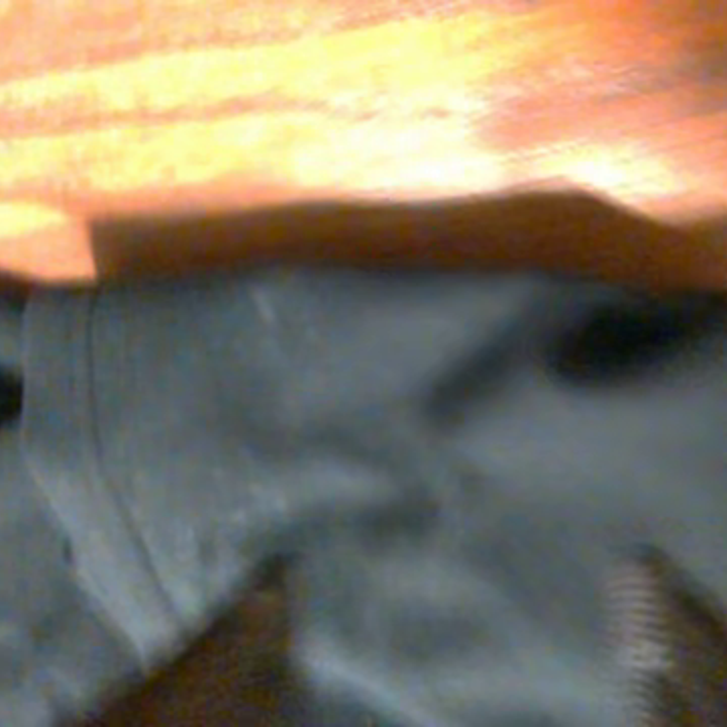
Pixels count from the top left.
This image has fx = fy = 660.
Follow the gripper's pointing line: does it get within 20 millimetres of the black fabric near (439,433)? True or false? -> true
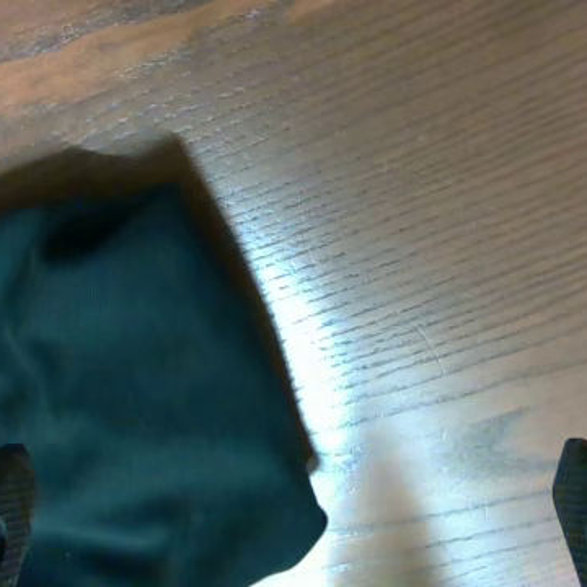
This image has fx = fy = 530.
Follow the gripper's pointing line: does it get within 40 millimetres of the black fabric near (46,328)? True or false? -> false
